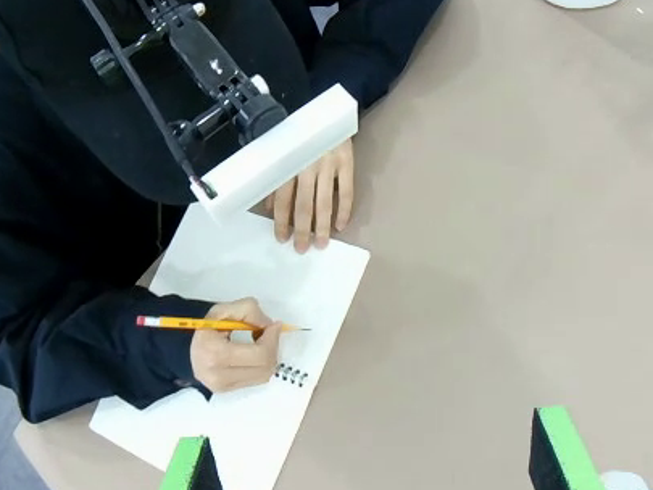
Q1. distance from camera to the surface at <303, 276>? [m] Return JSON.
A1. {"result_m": 0.573}

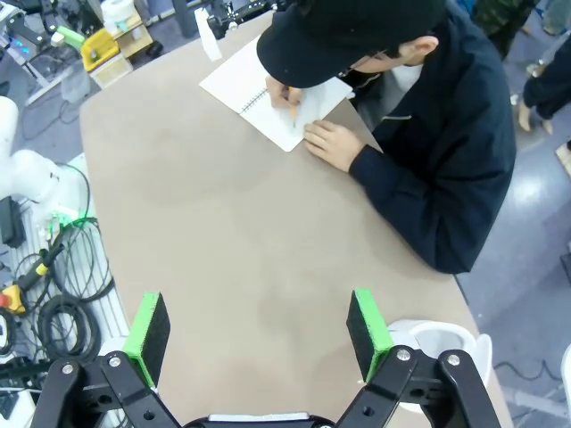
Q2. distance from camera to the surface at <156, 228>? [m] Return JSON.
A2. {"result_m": 0.604}

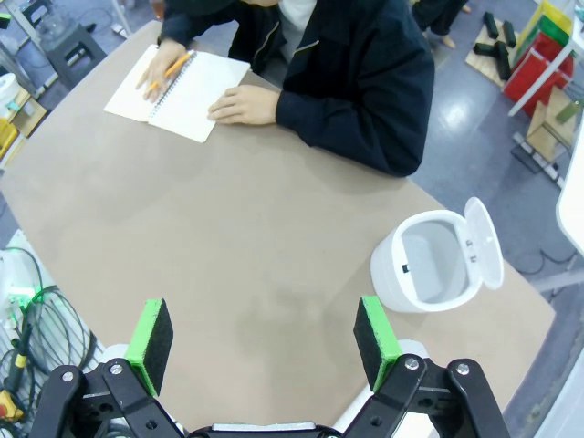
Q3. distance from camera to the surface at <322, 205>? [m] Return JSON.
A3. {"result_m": 0.569}

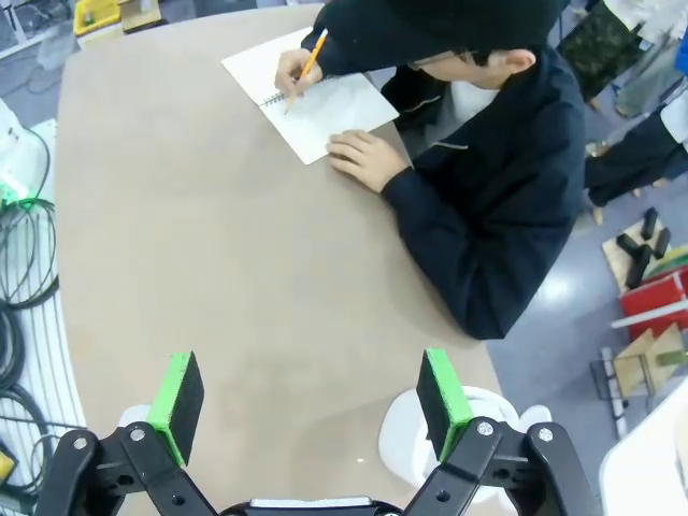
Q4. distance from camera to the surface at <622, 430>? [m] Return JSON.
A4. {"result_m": 1.521}

